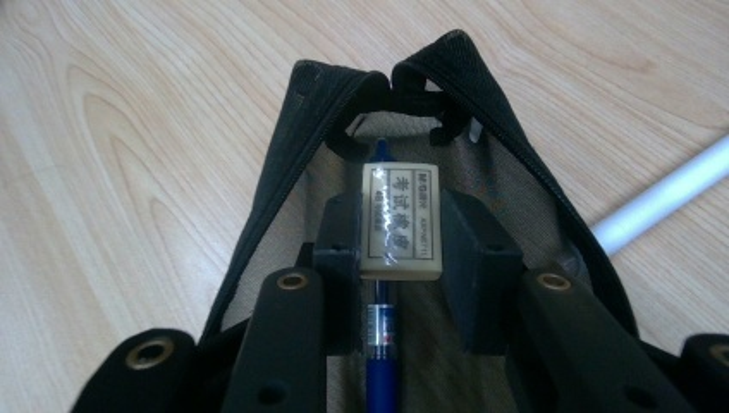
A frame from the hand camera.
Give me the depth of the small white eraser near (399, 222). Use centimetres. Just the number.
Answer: 10.8
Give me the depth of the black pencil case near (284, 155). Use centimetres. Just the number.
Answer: 10.6
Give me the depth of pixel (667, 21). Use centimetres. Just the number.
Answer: 18.2
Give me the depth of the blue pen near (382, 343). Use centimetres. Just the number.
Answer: 12.9
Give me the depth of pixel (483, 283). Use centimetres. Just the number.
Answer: 7.6
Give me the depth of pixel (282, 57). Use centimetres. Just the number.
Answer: 20.8
